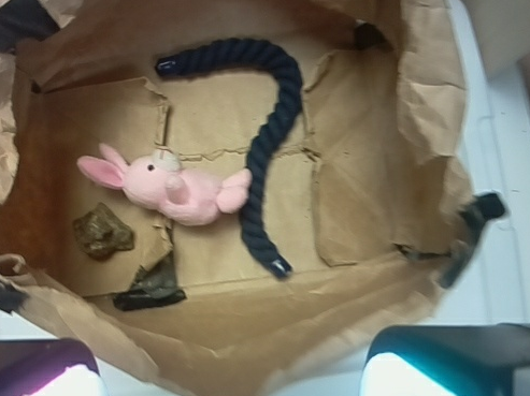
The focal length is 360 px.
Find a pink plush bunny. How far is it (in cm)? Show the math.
Position in the image: (192, 196)
Opposite edges: (78, 163), (243, 203)
Size in the image = sqrt((243 - 78)^2 + (203 - 163)^2) = 170 px
Physical size ≈ 10.4 cm
Distance from the camera = focal length * physical size / size in the image = 360 * 10.4 / 170 = 22.0 cm
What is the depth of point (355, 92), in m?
0.247
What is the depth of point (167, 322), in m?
0.226
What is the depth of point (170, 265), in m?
0.244
